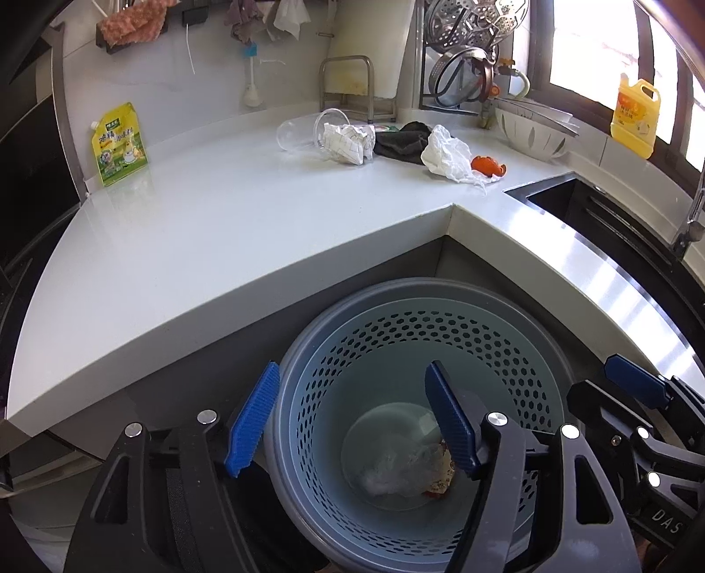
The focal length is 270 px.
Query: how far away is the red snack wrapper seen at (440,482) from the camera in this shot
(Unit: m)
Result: Around 0.308 meters.
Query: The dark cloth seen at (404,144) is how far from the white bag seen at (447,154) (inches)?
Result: Around 2.9 inches.
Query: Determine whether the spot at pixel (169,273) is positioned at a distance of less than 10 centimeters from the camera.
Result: No.
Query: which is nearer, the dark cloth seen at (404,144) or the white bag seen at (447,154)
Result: The white bag.
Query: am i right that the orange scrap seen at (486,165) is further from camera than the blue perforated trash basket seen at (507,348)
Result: Yes.
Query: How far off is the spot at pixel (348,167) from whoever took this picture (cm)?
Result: Around 29.9 centimeters.
